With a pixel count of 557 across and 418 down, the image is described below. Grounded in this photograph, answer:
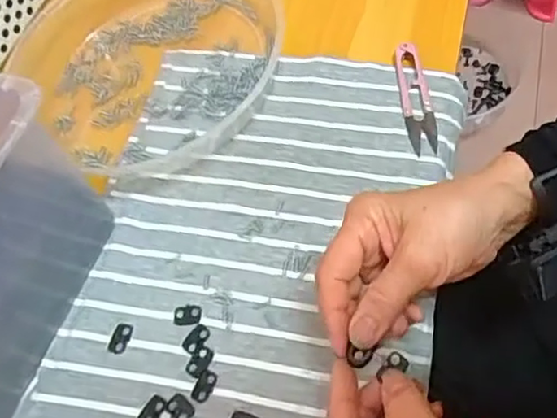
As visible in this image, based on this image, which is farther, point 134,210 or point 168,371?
point 134,210

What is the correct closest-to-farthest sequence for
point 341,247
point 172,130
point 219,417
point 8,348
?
1. point 341,247
2. point 219,417
3. point 8,348
4. point 172,130

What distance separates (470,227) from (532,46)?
850 millimetres

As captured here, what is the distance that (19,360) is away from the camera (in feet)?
1.526

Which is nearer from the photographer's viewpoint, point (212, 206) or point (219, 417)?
point (219, 417)

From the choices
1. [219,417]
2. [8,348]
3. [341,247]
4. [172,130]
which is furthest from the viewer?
[172,130]

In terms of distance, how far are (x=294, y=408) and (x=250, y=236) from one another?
0.397 ft

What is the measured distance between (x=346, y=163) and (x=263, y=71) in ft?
0.380

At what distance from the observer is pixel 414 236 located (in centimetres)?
32.6

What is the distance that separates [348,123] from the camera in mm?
475

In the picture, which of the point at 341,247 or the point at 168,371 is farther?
the point at 168,371

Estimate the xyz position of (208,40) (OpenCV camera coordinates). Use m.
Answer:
(-0.062, -0.152, 0.546)

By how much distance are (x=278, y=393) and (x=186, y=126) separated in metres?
0.223

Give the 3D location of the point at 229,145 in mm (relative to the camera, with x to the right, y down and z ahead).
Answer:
(-37, -53, 496)

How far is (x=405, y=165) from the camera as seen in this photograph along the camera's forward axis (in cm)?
44.6

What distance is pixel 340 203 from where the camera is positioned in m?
0.449

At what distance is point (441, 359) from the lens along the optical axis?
19.85 inches

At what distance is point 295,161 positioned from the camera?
475 mm

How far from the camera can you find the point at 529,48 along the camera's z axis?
3.369ft

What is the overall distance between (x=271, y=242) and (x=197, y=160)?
0.317 feet

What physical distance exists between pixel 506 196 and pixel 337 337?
0.400 feet

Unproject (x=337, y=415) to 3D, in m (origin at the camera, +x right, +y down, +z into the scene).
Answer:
(0.033, 0.102, 0.325)

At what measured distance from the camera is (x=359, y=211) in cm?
34.6
